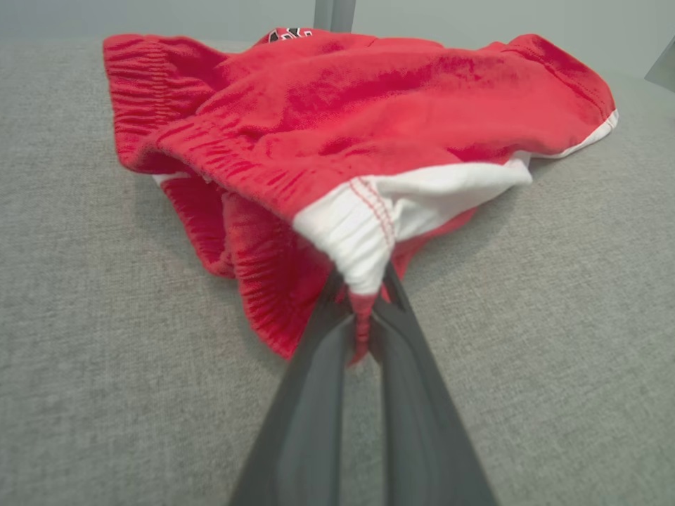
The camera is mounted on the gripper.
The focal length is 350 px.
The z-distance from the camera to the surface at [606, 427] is 115 mm.
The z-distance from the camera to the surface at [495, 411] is 112 mm.
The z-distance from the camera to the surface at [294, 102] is 128 mm.
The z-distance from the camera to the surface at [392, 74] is 152 mm.
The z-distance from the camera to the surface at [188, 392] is 101 mm.
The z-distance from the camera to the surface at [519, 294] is 140 mm.
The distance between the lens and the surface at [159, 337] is 109 mm.
